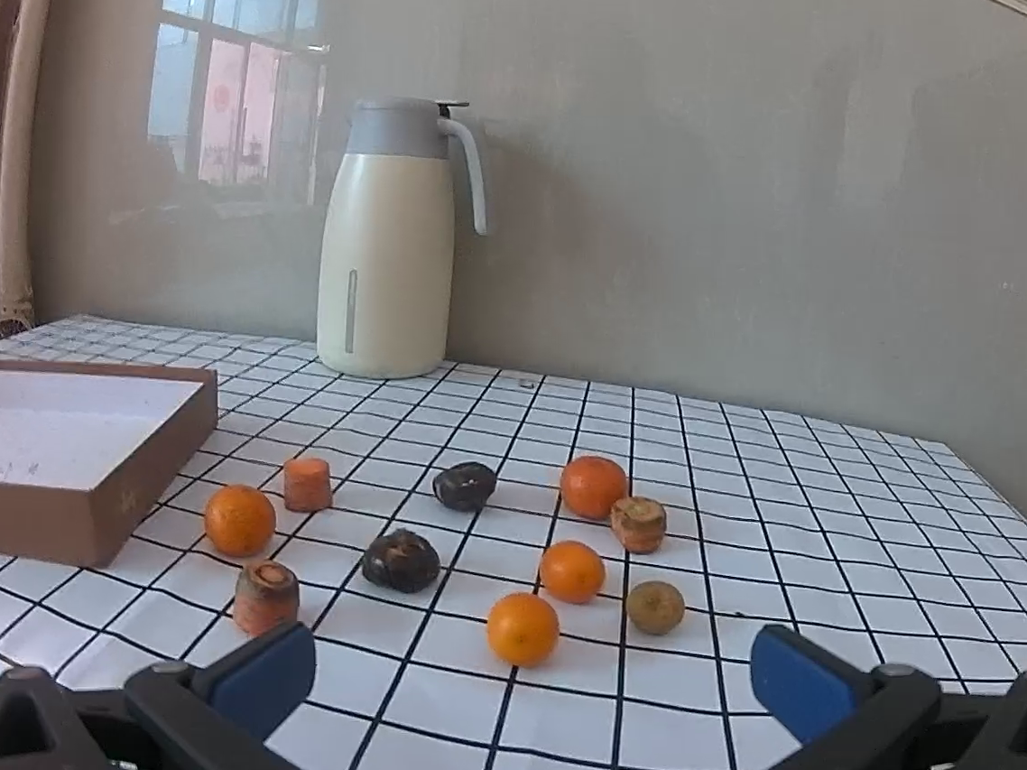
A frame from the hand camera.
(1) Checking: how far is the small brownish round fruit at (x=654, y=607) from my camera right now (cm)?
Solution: 31.2 centimeters
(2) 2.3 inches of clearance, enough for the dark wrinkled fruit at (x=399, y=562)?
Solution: yes
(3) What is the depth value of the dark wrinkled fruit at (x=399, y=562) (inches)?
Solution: 12.7 inches
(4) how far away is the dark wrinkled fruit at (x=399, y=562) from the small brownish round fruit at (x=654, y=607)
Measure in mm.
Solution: 125 millimeters
